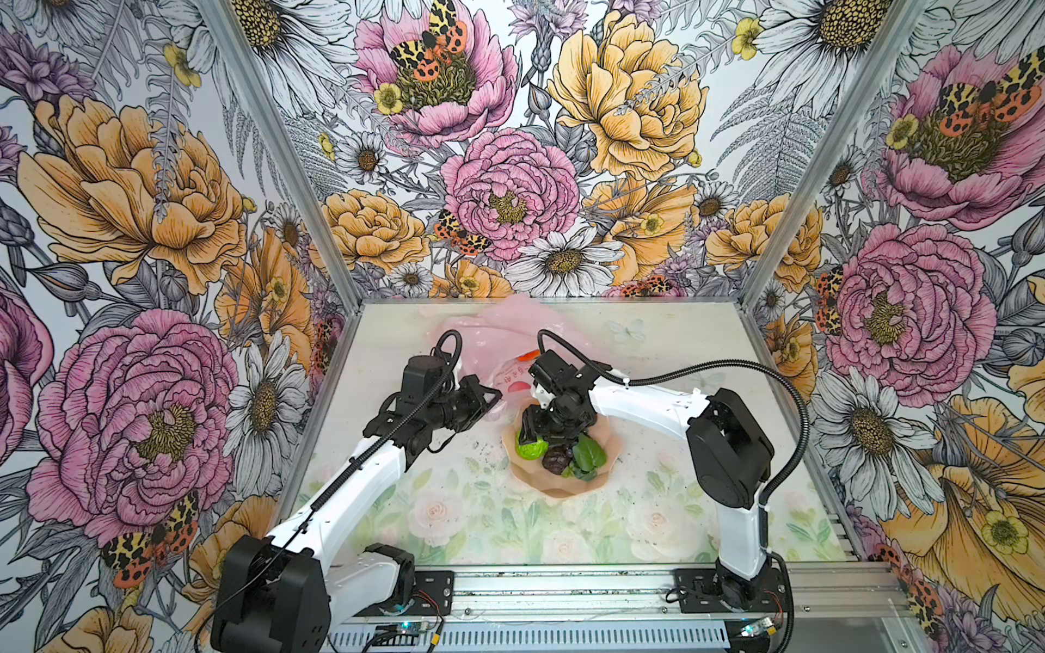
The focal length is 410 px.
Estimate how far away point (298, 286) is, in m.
1.003
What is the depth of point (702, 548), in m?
0.809
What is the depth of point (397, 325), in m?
1.170
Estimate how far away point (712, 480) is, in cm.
53.0
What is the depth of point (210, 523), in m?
0.720
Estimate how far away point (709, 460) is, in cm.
50.8
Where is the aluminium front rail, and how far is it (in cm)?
(565, 596), 76.2 cm
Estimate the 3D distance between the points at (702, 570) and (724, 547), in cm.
17.1
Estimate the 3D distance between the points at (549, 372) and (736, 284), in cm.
81.9
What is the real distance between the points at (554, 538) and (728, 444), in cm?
44.8
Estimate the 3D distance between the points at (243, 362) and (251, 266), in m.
0.194
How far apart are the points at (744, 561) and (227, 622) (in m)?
0.657
